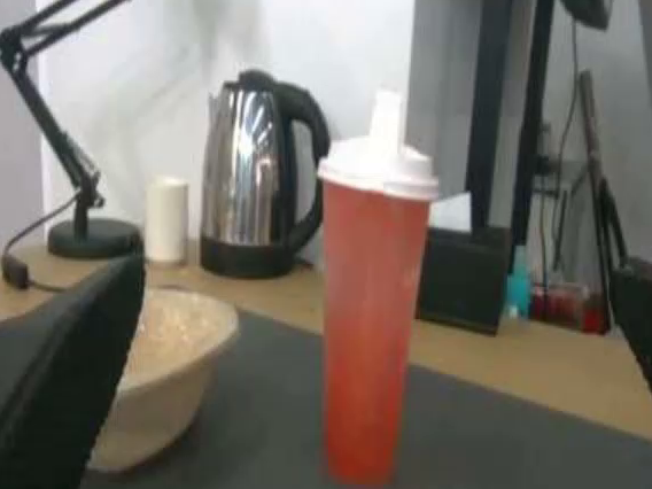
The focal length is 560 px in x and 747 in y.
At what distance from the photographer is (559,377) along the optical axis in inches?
25.11

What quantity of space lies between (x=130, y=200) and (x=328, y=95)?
1.592 feet

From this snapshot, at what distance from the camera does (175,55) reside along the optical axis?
1.05 meters

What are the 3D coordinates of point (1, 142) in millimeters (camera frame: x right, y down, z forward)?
(-694, -163, 1195)

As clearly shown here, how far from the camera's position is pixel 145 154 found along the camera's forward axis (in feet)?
3.67

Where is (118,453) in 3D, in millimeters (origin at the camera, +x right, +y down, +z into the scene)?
(-148, 113, 395)

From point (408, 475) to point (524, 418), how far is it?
165mm

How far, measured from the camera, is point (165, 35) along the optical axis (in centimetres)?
105.7

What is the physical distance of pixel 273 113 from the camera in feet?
2.81

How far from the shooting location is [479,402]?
0.57 metres

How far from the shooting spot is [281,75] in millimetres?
954

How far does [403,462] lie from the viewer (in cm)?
46.0

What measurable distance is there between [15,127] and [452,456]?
1.12 metres

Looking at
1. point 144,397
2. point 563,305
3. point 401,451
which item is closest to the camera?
point 144,397

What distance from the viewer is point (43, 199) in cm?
127.2

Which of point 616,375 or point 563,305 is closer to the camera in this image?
point 616,375

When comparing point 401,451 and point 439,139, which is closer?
point 401,451

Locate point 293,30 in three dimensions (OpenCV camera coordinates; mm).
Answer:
(-54, -266, 933)

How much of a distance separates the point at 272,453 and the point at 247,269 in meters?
0.43

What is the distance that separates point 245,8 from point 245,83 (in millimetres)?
165

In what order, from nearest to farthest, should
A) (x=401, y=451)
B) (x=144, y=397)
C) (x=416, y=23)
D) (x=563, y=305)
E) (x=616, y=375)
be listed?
1. (x=144, y=397)
2. (x=401, y=451)
3. (x=616, y=375)
4. (x=416, y=23)
5. (x=563, y=305)

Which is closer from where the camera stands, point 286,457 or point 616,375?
point 286,457

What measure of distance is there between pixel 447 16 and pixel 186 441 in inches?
28.51
